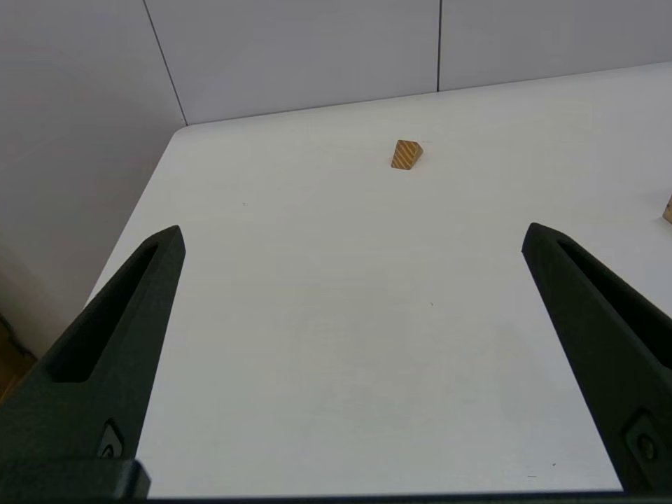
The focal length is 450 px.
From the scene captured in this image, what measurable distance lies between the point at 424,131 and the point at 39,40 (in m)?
0.562

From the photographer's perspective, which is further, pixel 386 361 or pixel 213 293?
pixel 213 293

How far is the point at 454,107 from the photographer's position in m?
0.659

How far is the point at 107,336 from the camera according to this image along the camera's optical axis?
0.087m

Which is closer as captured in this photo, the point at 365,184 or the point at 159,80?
the point at 365,184

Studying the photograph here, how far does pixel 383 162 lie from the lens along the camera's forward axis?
564 mm

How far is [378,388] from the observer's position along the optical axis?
0.326 m

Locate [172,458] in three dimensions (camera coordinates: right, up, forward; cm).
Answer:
(-11.1, -14.0, 30.1)

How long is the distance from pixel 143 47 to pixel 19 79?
20.3 cm

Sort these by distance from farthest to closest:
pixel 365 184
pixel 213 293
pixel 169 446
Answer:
1. pixel 365 184
2. pixel 213 293
3. pixel 169 446

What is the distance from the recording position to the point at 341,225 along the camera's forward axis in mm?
475

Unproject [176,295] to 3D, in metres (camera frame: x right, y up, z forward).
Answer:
(-0.149, -0.040, 0.419)

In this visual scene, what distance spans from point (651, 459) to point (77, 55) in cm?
79.0

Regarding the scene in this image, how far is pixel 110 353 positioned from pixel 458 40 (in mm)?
698

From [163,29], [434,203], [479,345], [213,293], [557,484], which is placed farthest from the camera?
[163,29]

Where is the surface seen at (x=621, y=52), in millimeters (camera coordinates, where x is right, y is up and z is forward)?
(423, 297, 676)

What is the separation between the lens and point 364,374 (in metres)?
0.335

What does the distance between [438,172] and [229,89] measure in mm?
363

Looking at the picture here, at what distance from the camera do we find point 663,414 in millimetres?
73

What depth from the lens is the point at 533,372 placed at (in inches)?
12.65

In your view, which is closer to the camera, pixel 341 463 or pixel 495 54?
pixel 341 463

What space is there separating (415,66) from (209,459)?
0.601 meters

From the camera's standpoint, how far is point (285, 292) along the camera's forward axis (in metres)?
0.409
